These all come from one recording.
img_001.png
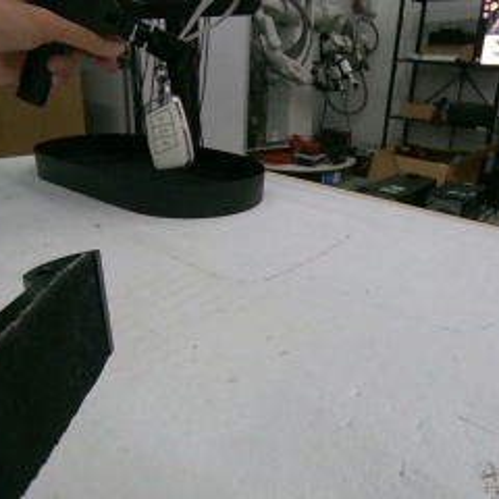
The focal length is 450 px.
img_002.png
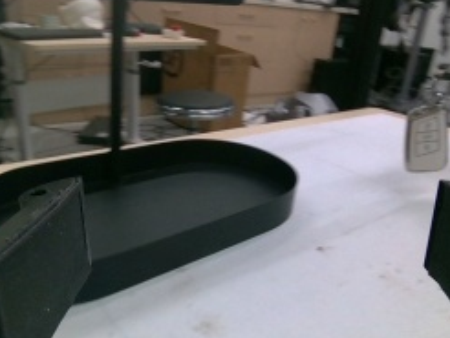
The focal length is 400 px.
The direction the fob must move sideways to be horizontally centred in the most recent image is left.
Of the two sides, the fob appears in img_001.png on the left.
